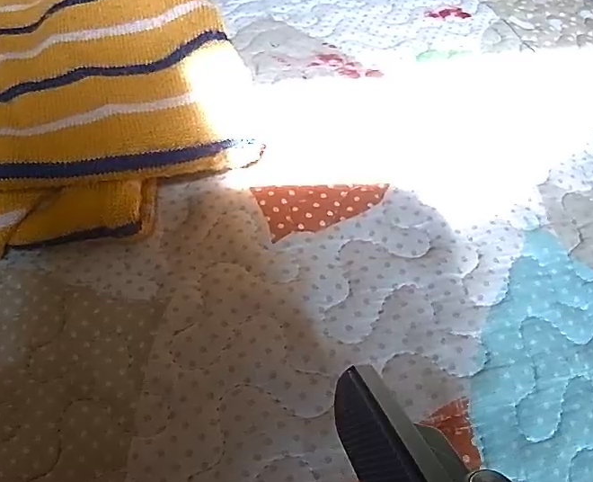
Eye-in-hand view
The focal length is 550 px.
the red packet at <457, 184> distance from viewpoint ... not in frame
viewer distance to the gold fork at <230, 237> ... can't see any gold fork
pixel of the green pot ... no green pot in view
